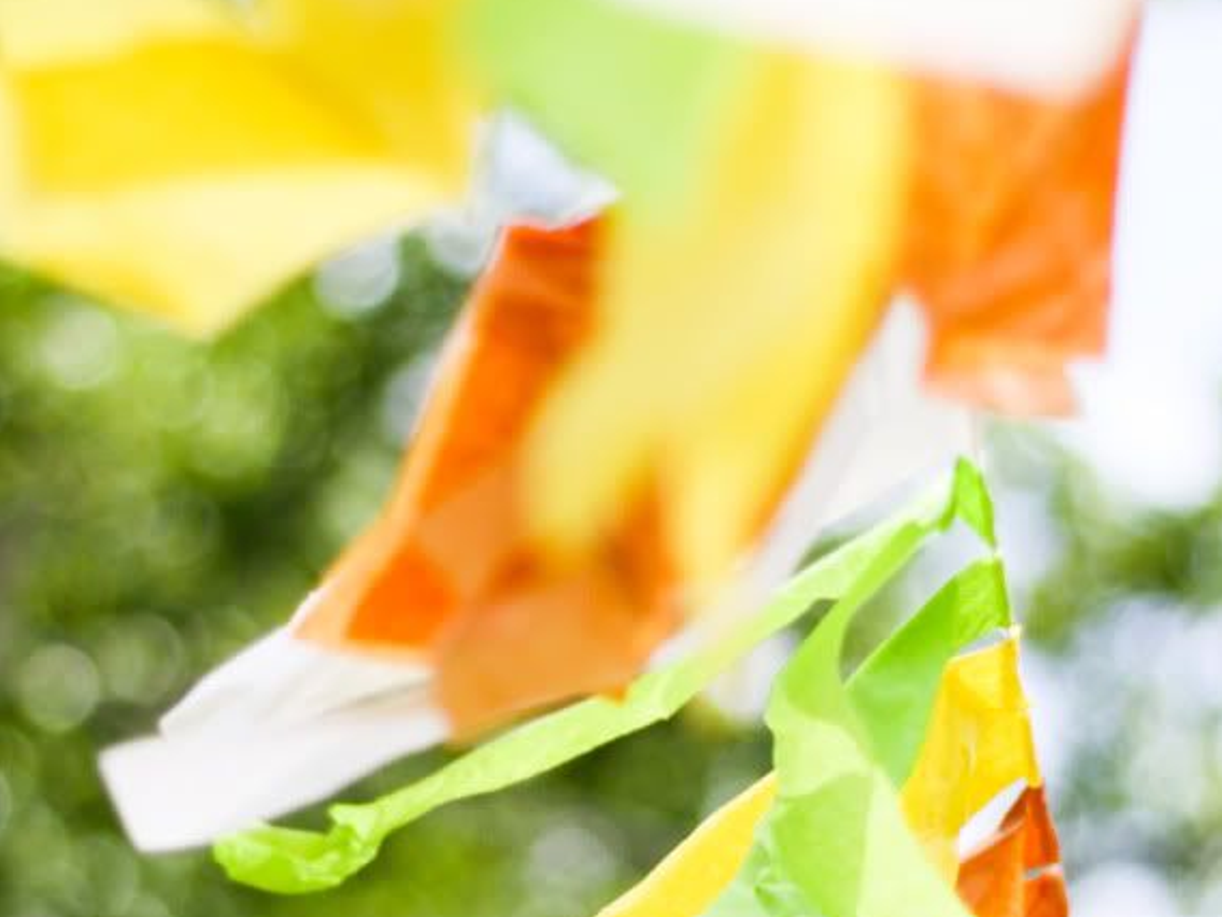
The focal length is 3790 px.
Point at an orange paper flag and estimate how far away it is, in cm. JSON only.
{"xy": [480, 530], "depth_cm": 75.1}
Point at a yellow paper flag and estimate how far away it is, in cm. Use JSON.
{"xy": [203, 113], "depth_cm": 71.6}
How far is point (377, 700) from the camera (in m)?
0.841
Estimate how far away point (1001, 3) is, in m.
0.682
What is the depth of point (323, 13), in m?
0.698
